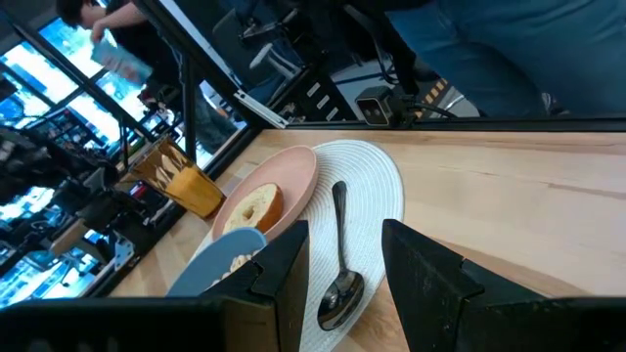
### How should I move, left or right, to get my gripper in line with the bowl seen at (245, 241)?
Left

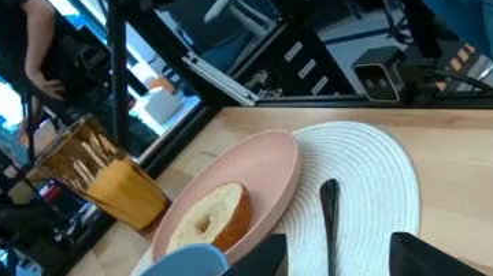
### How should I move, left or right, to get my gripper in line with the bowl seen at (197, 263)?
Left

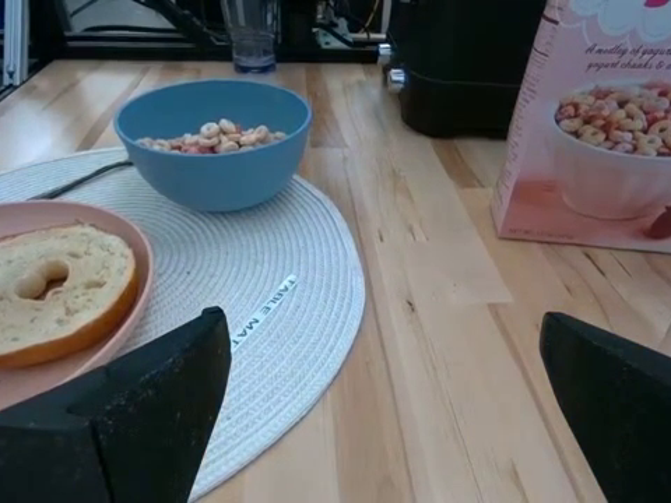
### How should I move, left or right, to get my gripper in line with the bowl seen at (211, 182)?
Left

